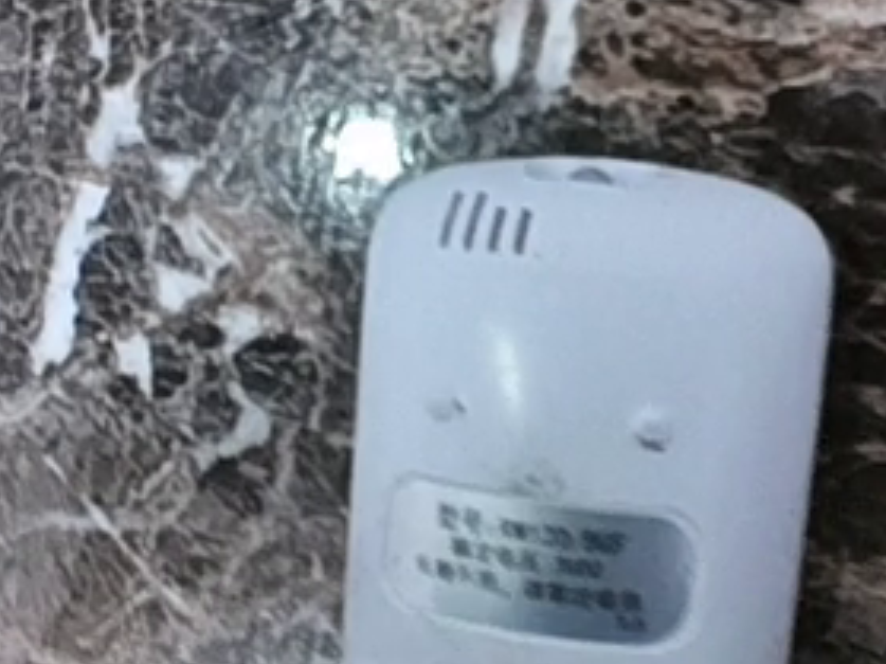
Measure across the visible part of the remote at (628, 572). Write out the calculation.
Real span: about 4.2 cm
Edge pixels: (351, 556), (798, 582)
Span in pixels = sqrt((798 - 351)^2 + (582 - 556)^2) = 448 px
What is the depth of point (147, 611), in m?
0.122
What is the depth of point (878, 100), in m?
0.108
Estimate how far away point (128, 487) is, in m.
0.123
